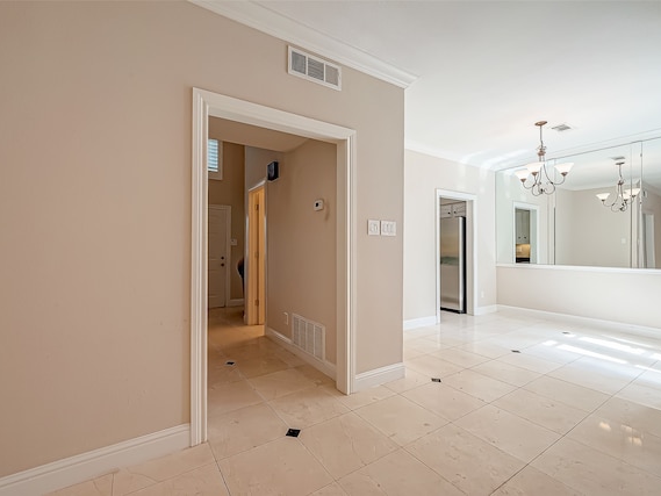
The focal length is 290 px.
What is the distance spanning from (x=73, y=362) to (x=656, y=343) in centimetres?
613

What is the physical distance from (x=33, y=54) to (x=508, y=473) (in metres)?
3.22

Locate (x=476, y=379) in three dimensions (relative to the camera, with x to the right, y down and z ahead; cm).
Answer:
(137, 123, 277)

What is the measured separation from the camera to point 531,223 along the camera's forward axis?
571 centimetres

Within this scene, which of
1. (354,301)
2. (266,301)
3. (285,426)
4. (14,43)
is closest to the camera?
(14,43)

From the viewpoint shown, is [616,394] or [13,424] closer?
[13,424]

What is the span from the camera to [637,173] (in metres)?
4.34

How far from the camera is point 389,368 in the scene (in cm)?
267

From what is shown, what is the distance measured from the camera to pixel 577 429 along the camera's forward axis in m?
2.00

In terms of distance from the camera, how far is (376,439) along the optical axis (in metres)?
1.85

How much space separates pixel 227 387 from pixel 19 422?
1.39m

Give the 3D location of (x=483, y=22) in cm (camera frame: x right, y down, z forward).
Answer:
(109, -161, 210)

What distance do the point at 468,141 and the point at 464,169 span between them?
962 millimetres

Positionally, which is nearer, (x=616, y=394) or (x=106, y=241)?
(x=106, y=241)

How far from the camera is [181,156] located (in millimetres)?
1723

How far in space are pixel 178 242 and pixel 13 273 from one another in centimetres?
72

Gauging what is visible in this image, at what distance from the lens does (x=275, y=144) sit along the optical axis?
10.6 feet

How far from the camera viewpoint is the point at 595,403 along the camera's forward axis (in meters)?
2.35

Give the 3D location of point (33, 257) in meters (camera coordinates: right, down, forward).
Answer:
(-1.44, 0.04, 1.37)

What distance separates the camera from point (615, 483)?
5.03 ft

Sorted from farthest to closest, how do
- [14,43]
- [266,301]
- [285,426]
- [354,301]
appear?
[266,301] → [354,301] → [285,426] → [14,43]

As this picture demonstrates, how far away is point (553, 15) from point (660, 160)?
3828 mm

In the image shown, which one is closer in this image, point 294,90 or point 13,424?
point 13,424
